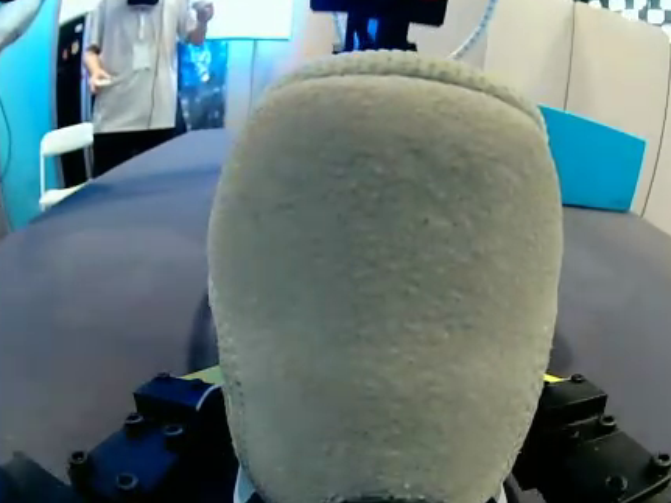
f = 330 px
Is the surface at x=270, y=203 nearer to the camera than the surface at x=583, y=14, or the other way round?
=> The surface at x=270, y=203.
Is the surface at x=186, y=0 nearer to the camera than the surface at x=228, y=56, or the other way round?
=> The surface at x=186, y=0.
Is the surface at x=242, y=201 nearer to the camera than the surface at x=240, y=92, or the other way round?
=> The surface at x=242, y=201.
